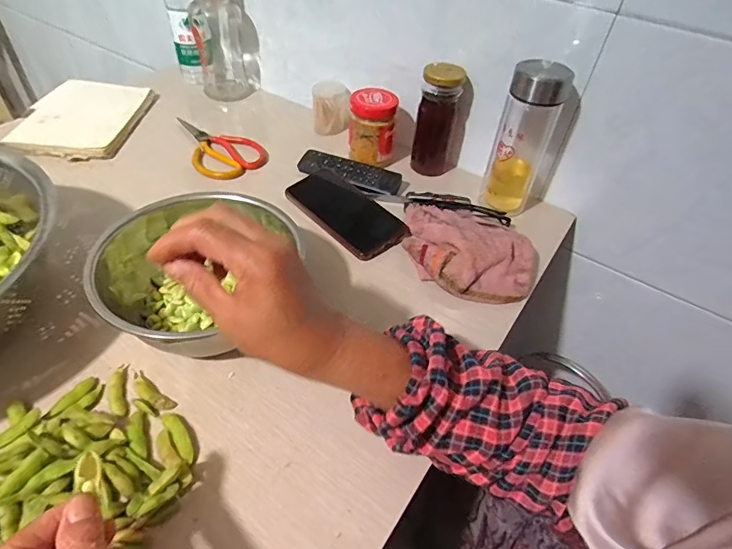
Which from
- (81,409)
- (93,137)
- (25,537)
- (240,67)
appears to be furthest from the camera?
(240,67)

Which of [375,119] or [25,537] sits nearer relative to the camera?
[25,537]

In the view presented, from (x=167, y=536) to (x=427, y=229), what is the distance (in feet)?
1.312

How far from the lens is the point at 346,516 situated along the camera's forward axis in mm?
335

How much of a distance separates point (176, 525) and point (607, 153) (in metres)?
0.611

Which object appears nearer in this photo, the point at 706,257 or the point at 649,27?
the point at 649,27

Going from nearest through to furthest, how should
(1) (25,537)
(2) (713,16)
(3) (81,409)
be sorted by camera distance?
(1) (25,537) → (3) (81,409) → (2) (713,16)

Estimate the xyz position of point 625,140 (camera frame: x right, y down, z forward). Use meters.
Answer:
(0.324, -0.167, 0.561)

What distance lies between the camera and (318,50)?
72.8 cm

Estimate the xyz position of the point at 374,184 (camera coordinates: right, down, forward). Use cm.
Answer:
(1.2, -12.5, 62.3)

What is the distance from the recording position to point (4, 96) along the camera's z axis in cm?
139.0

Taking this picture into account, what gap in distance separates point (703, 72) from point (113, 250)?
0.656 metres

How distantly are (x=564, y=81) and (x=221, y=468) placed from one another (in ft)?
1.702

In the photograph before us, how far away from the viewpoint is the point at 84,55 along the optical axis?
3.749 feet

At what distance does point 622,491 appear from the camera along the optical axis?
30.0 centimetres

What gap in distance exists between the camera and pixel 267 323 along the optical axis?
27.6 centimetres

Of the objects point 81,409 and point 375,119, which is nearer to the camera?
point 81,409

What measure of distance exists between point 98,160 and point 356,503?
585 millimetres

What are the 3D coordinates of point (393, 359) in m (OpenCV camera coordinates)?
(0.020, 0.062, 0.331)

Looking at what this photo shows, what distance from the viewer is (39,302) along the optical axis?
46.2 cm

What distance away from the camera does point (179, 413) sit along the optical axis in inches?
15.21

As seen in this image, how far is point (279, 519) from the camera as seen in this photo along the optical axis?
0.333 m

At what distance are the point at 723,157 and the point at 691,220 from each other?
0.271ft
